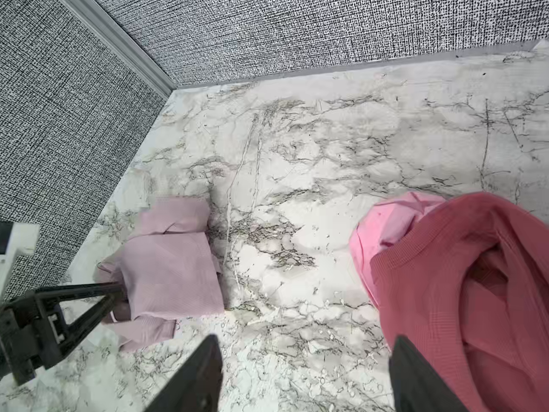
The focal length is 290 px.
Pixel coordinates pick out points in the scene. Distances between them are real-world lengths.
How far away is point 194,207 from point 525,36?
53.0 cm

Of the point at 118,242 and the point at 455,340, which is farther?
the point at 118,242

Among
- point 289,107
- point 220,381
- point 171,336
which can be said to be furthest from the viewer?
point 289,107

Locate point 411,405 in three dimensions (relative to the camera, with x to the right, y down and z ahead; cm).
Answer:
(3.8, 5.1, 7.7)

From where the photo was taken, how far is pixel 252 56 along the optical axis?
0.60 m

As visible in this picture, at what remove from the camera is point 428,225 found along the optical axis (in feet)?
0.80

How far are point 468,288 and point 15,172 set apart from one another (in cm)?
79.2

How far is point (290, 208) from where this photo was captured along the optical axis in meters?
0.42

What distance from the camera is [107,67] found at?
0.72 metres

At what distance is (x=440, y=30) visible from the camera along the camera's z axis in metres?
0.39

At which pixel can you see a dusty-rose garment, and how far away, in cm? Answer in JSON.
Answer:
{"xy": [507, 298], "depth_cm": 17.4}

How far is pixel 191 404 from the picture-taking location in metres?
0.08

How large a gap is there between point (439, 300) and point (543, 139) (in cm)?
23.6

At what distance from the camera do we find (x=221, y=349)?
38.5 cm

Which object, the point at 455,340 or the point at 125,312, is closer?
the point at 455,340

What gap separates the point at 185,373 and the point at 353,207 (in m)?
0.31

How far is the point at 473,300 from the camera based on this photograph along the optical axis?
0.18m

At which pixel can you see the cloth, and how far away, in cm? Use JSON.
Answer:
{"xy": [171, 266], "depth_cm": 40.5}

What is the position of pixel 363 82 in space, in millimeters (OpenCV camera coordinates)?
(147, -189, 444)
